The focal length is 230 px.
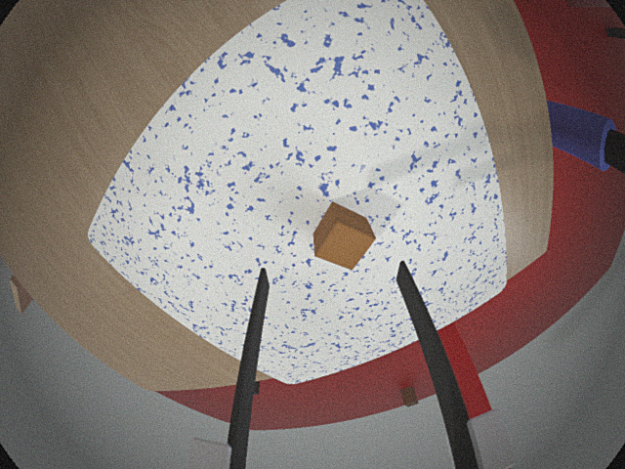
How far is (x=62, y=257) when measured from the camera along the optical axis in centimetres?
22.6

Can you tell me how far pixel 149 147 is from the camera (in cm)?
16.2

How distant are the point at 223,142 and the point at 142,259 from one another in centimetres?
18.0

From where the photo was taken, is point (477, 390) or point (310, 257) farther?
point (477, 390)

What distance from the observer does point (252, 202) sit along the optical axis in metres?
0.197

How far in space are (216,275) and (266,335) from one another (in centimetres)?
12.4

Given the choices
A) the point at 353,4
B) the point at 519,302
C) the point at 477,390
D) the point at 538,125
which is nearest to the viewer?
the point at 353,4

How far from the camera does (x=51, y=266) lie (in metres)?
0.237

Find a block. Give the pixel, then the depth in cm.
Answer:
[343,236], 17.6 cm

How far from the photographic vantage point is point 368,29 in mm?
122

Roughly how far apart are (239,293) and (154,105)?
8.50 inches

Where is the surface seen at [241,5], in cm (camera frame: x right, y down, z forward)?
(-5.2, -17.0, 10.8)

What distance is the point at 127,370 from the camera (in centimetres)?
45.3

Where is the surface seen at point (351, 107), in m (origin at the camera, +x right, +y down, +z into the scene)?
(0.029, -0.095, 0.157)

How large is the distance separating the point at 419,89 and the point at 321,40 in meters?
0.084

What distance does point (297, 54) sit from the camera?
134 millimetres

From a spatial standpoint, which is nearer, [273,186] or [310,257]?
[273,186]

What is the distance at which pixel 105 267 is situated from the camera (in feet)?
0.773
